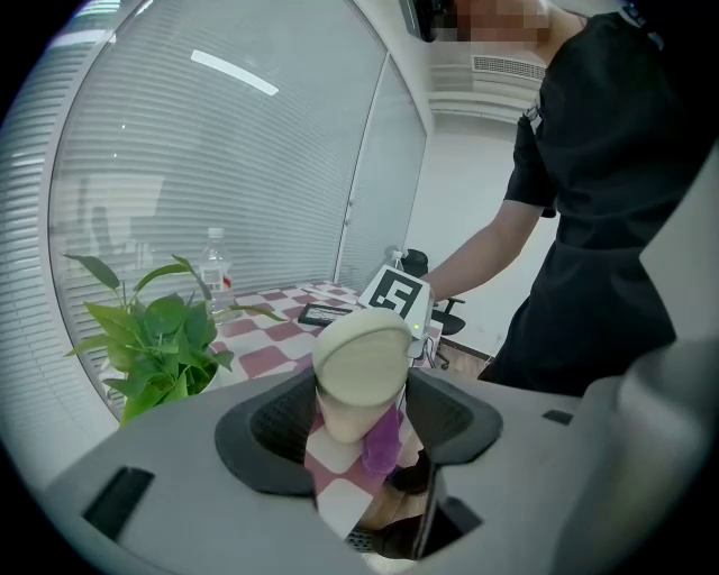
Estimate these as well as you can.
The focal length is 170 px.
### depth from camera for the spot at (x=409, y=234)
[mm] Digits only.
1853

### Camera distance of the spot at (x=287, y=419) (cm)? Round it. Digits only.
7

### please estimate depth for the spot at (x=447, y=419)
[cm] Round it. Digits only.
6

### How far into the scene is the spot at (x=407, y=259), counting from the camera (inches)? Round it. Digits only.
72

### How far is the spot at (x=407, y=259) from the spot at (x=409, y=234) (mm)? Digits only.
308

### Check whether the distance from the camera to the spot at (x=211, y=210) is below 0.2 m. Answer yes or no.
no

